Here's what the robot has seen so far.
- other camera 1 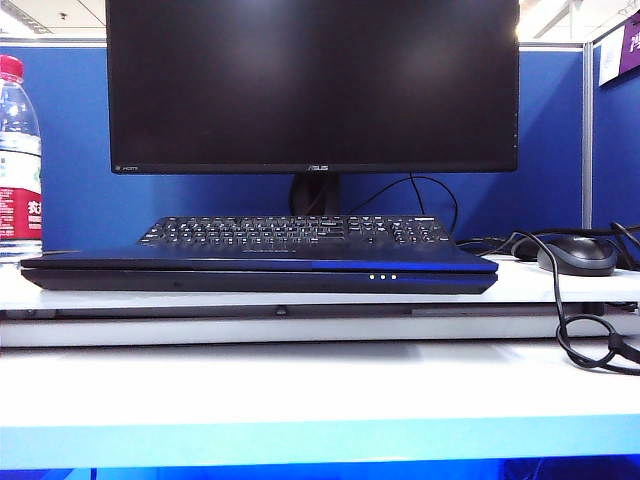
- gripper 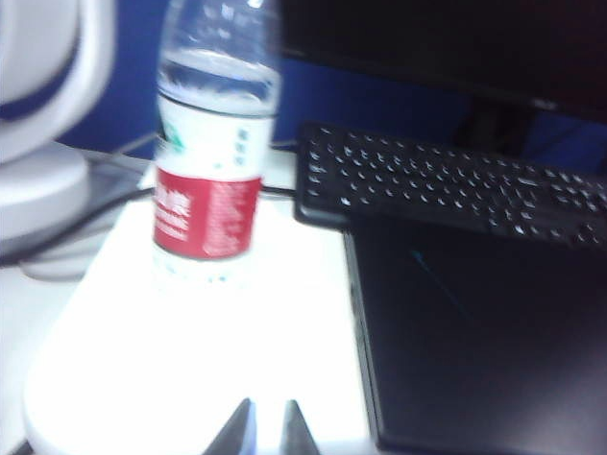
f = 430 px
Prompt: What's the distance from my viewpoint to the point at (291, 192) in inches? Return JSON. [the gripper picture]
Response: {"answer_in": 18.0}

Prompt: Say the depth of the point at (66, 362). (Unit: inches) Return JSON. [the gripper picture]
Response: {"answer_in": 8.8}

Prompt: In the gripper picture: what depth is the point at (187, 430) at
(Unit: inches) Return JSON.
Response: {"answer_in": 8.0}

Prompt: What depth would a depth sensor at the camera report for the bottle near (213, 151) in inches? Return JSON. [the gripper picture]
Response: {"answer_in": 9.2}

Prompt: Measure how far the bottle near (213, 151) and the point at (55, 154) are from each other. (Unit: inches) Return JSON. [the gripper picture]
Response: {"answer_in": 11.8}

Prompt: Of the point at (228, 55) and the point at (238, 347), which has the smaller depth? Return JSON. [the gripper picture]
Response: {"answer": "point at (228, 55)"}

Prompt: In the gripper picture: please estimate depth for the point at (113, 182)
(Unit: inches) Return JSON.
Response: {"answer_in": 19.9}

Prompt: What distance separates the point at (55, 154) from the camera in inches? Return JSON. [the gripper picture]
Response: {"answer_in": 17.8}

